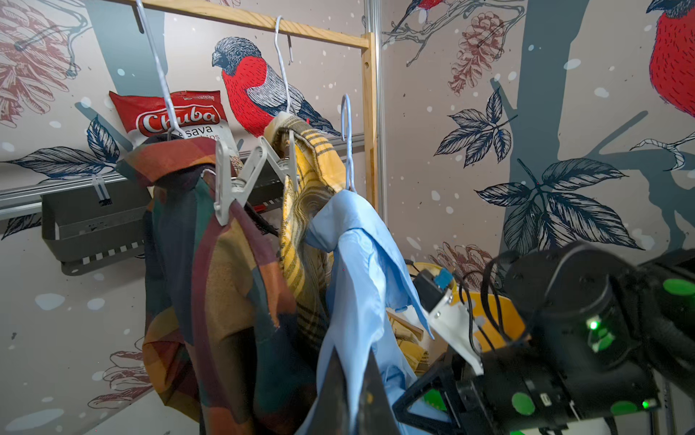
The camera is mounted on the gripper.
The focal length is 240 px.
Input: how much farther is the point at 333,113 compared to the point at 164,110
Round it. Say it as you would aloud.
Output: thirty-one centimetres
Input: Please tell me the depth of the point at 77,394 as seen from the camera. Round it. Say it as you would aloud.
Output: forty-seven centimetres
Input: Tell me whether the point at 576,41 is closer to the camera than the point at 554,274. Answer yes or no.
Output: no
Input: How far is the point at 333,113 located from the point at 77,394? Round it. Say it as you would aloud.
Output: eighty-five centimetres
Input: Guess how far the point at 59,336 is from the lens. Round it. Say it as you would aloud.
Output: forty-five centimetres
